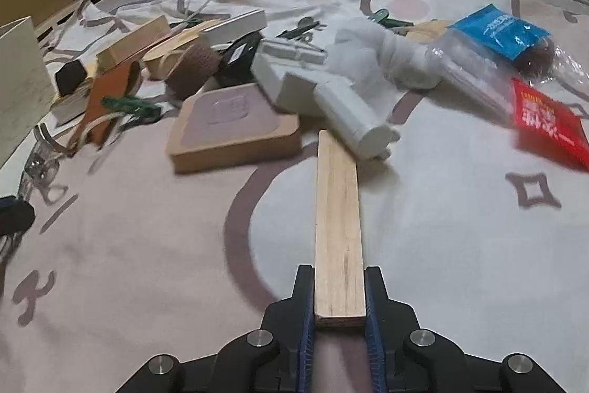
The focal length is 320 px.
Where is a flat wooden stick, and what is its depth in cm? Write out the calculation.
Position in the image: (336, 222)
Edges: (314, 229), (360, 228)
Apparent size = sqrt((360 - 314)**2 + (229 - 228)**2) = 46 px
Physical size ~ 1.8 cm
Depth = focal length * physical size / apparent size = 320 * 1.8 / 46 = 12.5 cm
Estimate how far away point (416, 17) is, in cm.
27.9
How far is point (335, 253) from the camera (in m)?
0.117
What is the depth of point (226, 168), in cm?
16.0
